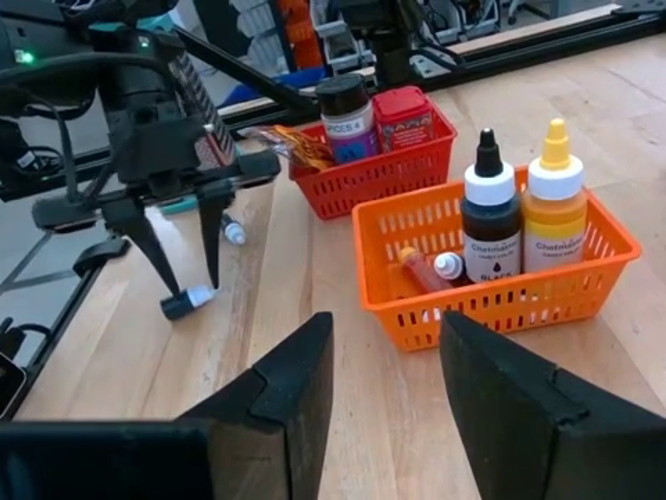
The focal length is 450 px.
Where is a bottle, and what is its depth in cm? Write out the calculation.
Pixel: (183, 297)
Opposite edges: (164, 312), (213, 289)
Size in the image = sqrt((213 - 164)**2 + (312 - 289)**2) = 54 px
Physical size ~ 4.3 cm
Distance from the camera = focal length * physical size / size in the image = 450 * 4.3 / 54 = 35.8 cm
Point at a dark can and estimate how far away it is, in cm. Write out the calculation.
Pixel: (343, 117)
Opposite edges: (339, 75), (357, 161)
Size in the image = sqrt((357 - 339)**2 + (161 - 75)**2) = 88 px
Physical size ~ 7.8 cm
Distance from the camera = focal length * physical size / size in the image = 450 * 7.8 / 88 = 39.9 cm
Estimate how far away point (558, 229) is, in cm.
25.0
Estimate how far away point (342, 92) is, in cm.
38.5
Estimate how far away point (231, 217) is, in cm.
49.2
